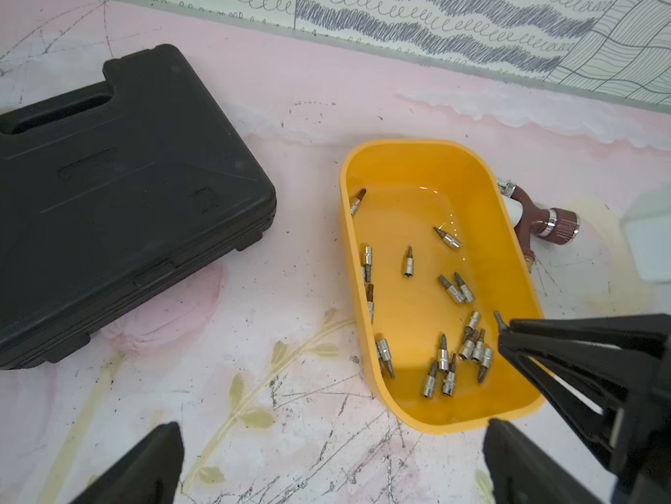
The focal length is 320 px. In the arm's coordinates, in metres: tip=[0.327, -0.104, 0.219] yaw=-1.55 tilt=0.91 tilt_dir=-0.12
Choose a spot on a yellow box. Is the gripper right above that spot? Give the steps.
Yellow box: pixel (430, 183)
Where the gripper would land: (290, 426)
Offset right in the picture ~ 0.146 m
Offset up in the picture ~ 0.234 m
Picture right, in the arm's axes = (cos(yaw), sin(yaw)) = (cos(-1.55), sin(-1.55)) = (0.021, -1.000)
Picture up, in the arm's axes = (-sin(yaw), cos(yaw)) = (1.000, 0.021)
Move = offset right * picture right + offset up * picture up = 0.146 * (0.021, -1.000) + 0.234 * (1.000, 0.021) = (0.237, -0.141) m
Goal = tip + move = (0.327, -0.104) + (0.237, -0.141) = (0.564, -0.245) m
Distance to move = sqrt(0.237**2 + (-0.141)**2) = 0.276 m
Lined up (within 0.02 m)? 0.276 >= 0.02, so no
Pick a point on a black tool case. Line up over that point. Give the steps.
Black tool case: pixel (66, 203)
Where the gripper would land: (290, 426)
Offset right in the picture ~ -0.174 m
Offset up in the picture ~ 0.139 m
Picture right, in the arm's axes = (cos(yaw), sin(yaw)) = (cos(-1.55), sin(-1.55)) = (0.021, -1.000)
Picture up, in the arm's axes = (-sin(yaw), cos(yaw)) = (1.000, 0.021)
Move = offset right * picture right + offset up * picture up = -0.174 * (0.021, -1.000) + 0.139 * (1.000, 0.021) = (0.135, 0.177) m
Goal = tip + move = (0.327, -0.104) + (0.135, 0.177) = (0.462, 0.073) m
Distance to move = sqrt(0.135**2 + 0.177**2) = 0.223 m
Lined up to begin with (within 0.02 m)? 0.223 >= 0.02, so no
